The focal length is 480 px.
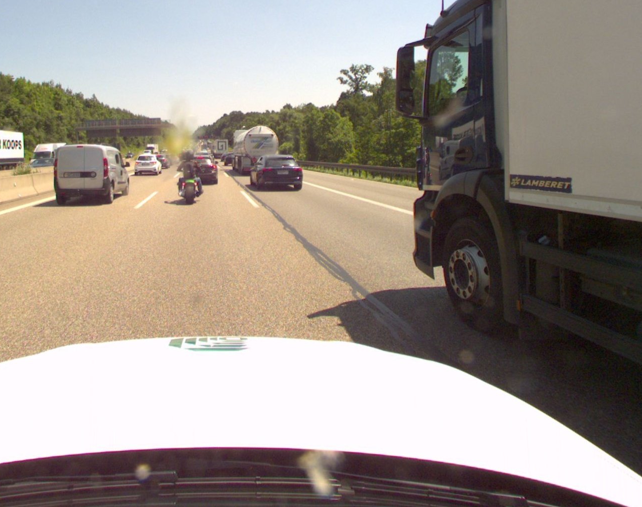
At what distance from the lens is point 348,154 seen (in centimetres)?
6714

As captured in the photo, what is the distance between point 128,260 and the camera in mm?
6723

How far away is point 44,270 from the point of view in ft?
19.2

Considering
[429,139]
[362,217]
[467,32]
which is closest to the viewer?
[467,32]

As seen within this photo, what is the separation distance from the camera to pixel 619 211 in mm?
3059

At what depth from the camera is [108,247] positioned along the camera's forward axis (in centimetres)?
753

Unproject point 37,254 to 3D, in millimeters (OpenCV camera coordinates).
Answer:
(-4332, 101, 6848)

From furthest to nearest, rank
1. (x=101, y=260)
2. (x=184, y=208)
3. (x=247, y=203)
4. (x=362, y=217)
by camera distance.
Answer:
(x=247, y=203) > (x=184, y=208) > (x=362, y=217) > (x=101, y=260)

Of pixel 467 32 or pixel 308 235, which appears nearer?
pixel 467 32

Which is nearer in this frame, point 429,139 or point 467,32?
point 467,32

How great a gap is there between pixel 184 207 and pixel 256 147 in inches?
759

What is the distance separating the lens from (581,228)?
4.42m

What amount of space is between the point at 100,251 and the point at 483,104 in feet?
18.8

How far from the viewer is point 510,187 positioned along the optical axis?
3.89 meters

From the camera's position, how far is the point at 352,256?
7.57 metres

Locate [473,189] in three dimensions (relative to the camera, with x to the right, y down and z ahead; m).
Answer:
(1.20, -0.55, 4.37)

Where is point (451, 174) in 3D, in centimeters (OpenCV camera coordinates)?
(118, -75, 494)

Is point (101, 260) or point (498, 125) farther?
point (101, 260)

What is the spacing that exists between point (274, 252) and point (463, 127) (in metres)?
3.71

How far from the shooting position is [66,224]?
381 inches

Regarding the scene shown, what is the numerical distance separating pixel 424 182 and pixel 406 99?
107cm

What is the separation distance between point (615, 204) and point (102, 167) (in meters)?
13.0

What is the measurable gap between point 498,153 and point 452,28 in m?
1.39
